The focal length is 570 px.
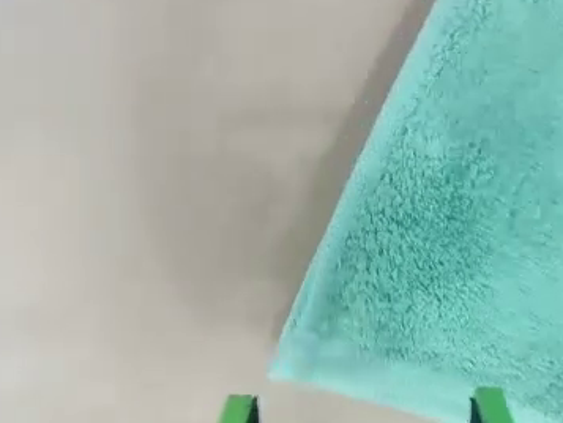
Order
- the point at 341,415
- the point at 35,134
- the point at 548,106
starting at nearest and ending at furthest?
the point at 548,106, the point at 35,134, the point at 341,415

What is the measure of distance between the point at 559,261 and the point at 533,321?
0.079ft

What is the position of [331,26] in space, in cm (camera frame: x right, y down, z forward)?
(1.3, -5.3, 15.9)

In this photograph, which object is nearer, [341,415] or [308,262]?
[308,262]

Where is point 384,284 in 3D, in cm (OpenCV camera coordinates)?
(3.3, 2.4, 18.4)

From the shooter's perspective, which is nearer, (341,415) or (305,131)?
(305,131)

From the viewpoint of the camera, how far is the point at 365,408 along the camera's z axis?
204mm

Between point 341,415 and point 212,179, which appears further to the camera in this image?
point 341,415

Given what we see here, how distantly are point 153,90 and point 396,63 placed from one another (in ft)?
0.239

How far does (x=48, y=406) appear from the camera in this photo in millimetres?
219

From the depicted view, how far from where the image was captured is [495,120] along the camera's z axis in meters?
0.162

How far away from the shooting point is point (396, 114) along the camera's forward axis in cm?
16.6

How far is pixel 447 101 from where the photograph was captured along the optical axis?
0.162 m

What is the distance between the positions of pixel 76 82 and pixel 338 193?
9.0cm

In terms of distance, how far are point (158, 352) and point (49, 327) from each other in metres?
0.045

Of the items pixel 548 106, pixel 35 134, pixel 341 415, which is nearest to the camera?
pixel 548 106

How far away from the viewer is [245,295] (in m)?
0.192

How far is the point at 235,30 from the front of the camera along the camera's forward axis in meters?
0.162

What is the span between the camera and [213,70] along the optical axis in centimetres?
16.7

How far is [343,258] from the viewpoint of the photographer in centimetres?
18.2

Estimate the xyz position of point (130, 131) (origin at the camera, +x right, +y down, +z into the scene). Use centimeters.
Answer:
(-4.8, -2.5, 17.6)

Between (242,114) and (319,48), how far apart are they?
3.0 centimetres

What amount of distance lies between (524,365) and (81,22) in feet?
0.624
